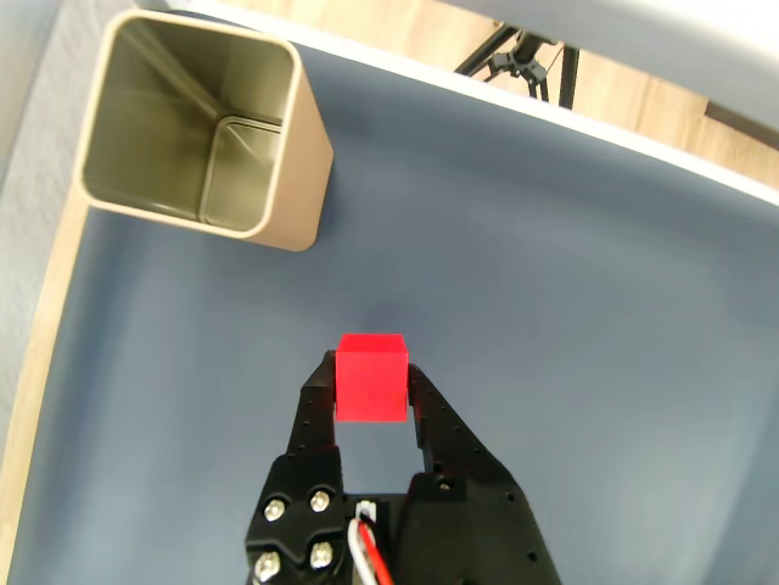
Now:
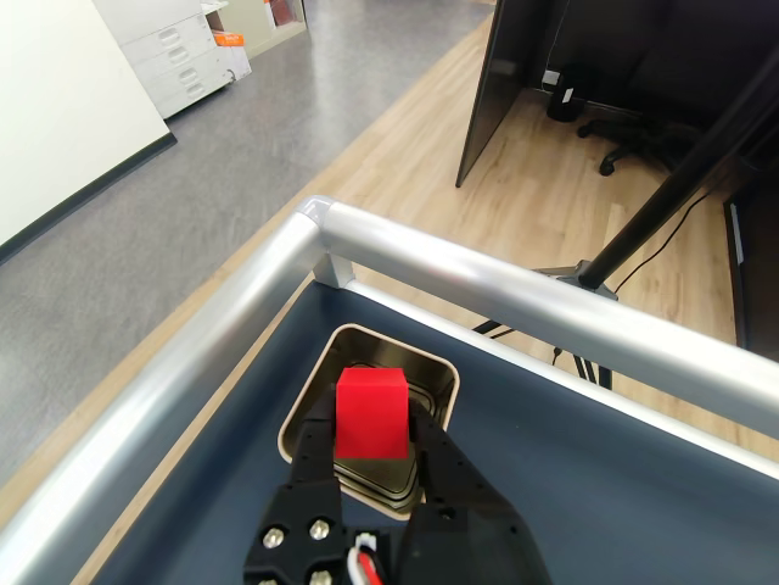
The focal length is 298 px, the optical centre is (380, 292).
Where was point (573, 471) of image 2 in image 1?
[502, 205]
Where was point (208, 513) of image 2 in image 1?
[115, 320]
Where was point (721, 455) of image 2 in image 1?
[671, 163]
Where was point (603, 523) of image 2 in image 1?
[532, 252]
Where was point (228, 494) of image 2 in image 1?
[129, 299]
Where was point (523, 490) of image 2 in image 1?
[447, 235]
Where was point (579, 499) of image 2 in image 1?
[508, 232]
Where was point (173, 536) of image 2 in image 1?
[87, 348]
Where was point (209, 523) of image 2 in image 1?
[120, 328]
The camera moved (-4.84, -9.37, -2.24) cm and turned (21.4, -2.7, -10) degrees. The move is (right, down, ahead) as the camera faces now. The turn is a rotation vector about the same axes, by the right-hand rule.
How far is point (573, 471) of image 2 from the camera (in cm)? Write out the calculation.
Same point in image 1: (502, 205)
Lens distortion: small
With the camera's turn undone = (502, 205) rotated by (-21.4, 2.7, 10) degrees = (519, 341)
Disparity in y = 341 - 471 = -130 px
Pixels from centre = 341 - 292 = 49 px
Depth = (focal length · move down - pixels from centre · move ahead) / disparity = (298 · (-9.37) - 49 · (-2.24)) / (-130) = (-2792.26 - (-109.76)) / (-130) = -2682.5 / (-130) = 20.6 cm
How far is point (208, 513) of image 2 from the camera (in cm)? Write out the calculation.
Same point in image 1: (115, 320)
Lens distortion: small
With the camera's turn undone = (115, 320) rotated by (-21.4, 2.7, 10) degrees = (109, 388)
Disparity in y = 388 - 513 = -125 px
Pixels from centre = 388 - 292 = 96 px
Depth = (focal length · move down - pixels from centre · move ahead) / disparity = (298 · (-9.37) - 96 · (-2.24)) / (-125) = (-2792.26 - (-215.04)) / (-125) = -2577.22 / (-125) = 20.6 cm
